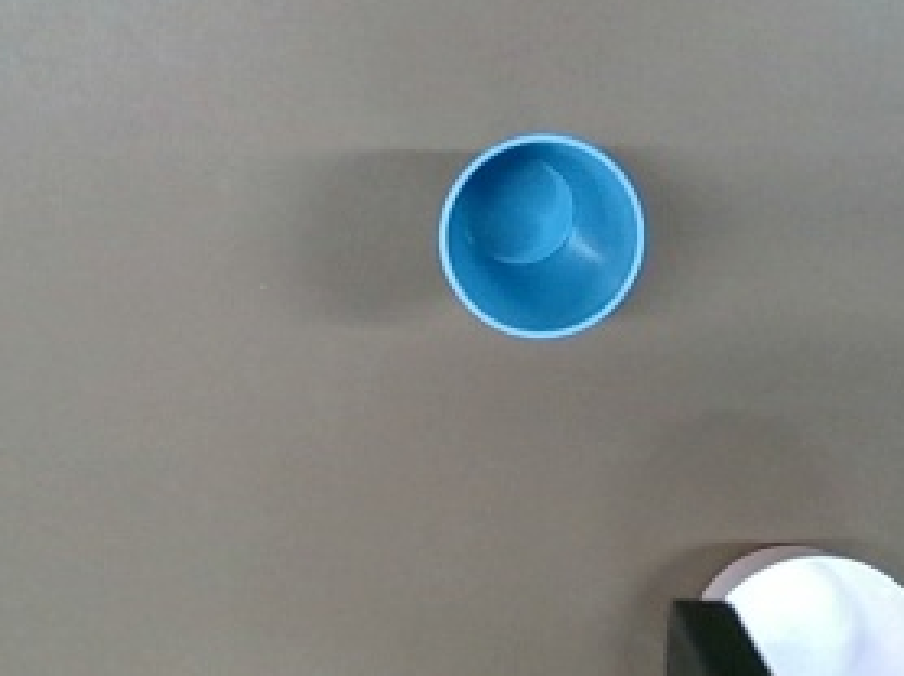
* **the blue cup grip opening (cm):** 9.5
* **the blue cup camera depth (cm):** 62.0
